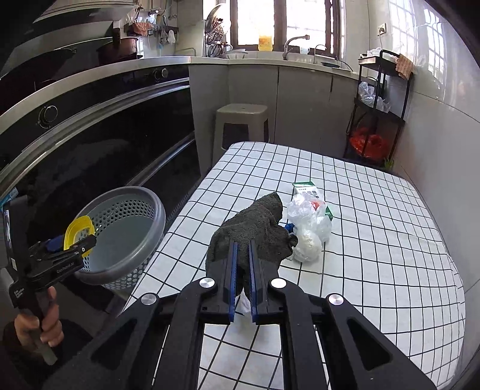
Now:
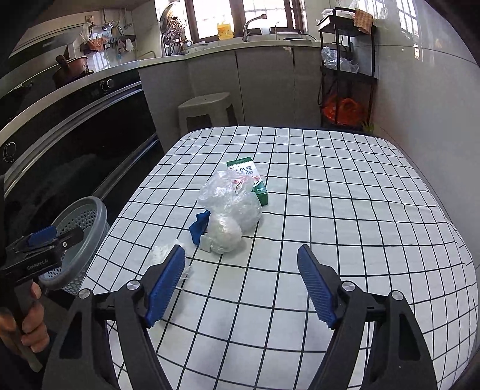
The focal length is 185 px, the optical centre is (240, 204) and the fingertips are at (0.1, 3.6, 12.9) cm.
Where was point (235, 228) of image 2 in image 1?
[319, 243]
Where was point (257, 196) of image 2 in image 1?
[329, 219]
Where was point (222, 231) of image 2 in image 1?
[311, 244]
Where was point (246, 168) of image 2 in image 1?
[312, 192]
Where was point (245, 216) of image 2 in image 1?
[324, 234]
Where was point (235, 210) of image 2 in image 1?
[319, 228]
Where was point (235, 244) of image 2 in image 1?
[316, 256]
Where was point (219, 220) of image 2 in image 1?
[308, 235]
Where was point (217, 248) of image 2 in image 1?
[302, 257]
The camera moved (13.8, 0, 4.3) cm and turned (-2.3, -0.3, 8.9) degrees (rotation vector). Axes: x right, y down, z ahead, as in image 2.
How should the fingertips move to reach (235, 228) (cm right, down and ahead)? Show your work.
Match in image 1: (319, 243)
Lens distortion: too large to triangulate
Estimated depth ≈ 22.3 cm
Right of the camera = (x − centre x) × depth / focal length = (235 − 240) × 22.3 / 185 = -0.6 cm
Down from the camera = (y − centre y) × depth / focal length = (228 − 204) × 22.3 / 185 = 2.9 cm
Offset = (right, down, depth) − fingertips = (-0.6, 2.9, 22.3) − (0.1, 3.6, 12.9) = (-0.7, -0.7, 9.4) cm
Between the fingers? no
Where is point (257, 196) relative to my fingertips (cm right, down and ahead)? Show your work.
Match in image 1: (329, 219)
Lens distortion: too large to triangulate
Estimated depth ≈ 25.5 cm
Right of the camera = (x − centre x) × depth / focal length = (257 − 240) × 25.5 / 185 = 2.3 cm
Down from the camera = (y − centre y) × depth / focal length = (196 − 204) × 25.5 / 185 = -1.1 cm
Offset = (right, down, depth) − fingertips = (2.3, -1.1, 25.5) − (0.1, 3.6, 12.9) = (2.2, -4.7, 12.6) cm
Between the fingers? no
